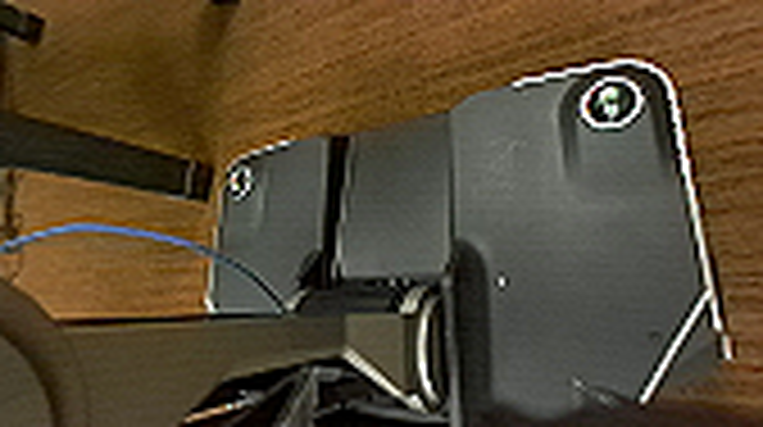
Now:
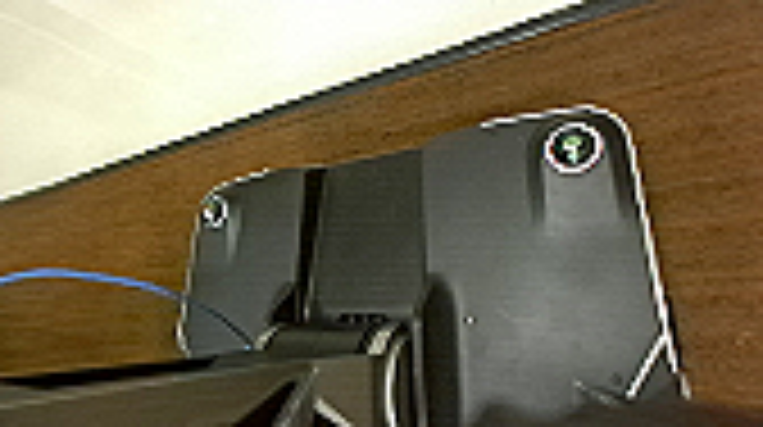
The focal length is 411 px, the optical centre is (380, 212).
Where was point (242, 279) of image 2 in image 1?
[270, 247]
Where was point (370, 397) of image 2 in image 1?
[402, 355]
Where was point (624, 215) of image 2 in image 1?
[667, 173]
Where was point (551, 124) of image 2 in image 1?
[588, 80]
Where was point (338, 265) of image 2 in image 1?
[365, 232]
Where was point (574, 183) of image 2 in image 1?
[612, 139]
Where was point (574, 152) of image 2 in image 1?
[612, 106]
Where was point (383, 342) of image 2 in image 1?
[415, 302]
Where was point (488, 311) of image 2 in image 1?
[519, 274]
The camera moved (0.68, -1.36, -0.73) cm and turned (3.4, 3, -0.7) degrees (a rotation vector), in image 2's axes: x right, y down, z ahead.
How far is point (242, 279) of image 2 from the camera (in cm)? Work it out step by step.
Match in image 1: (270, 247)
Lens distortion: small
Without the rotation = (270, 247) rotated by (-3.4, -3, 0.7) degrees = (245, 271)
Disparity in y = 271 - 279 = -8 px, too small to triangulate
Depth by eye ≈ 62.0 cm
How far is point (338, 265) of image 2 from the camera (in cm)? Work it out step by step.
Match in image 1: (365, 232)
Lens distortion: small
Without the rotation = (365, 232) rotated by (-3.4, -3, 0.7) degrees = (343, 256)
Disparity in y = 256 - 265 = -9 px, too small to triangulate
Depth by eye ≈ 58.3 cm
